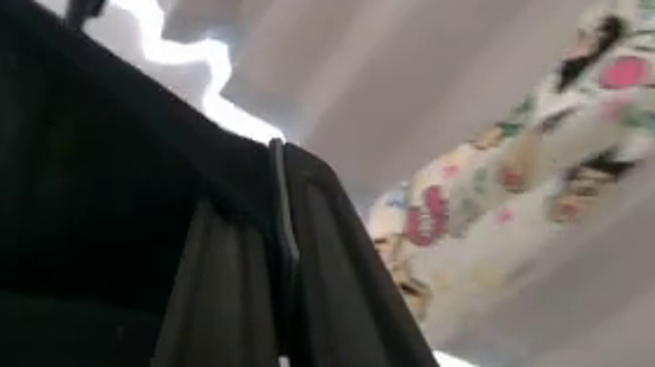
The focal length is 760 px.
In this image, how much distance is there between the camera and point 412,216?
594 millimetres

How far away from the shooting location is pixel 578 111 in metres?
0.468

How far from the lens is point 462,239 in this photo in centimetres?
54.8

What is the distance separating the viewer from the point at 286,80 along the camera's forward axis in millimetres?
1307

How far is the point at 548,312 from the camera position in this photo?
115.0 centimetres

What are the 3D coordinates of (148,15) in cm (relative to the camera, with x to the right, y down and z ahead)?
(-33.5, -31.6, 138.2)

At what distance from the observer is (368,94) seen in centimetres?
120.1

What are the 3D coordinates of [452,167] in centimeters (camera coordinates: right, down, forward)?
(9.0, -1.2, 58.2)

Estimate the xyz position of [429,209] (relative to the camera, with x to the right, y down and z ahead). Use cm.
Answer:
(7.3, 1.9, 58.1)

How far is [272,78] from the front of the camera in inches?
51.79

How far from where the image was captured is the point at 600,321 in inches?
43.69

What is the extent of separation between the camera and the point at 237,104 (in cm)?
136.6
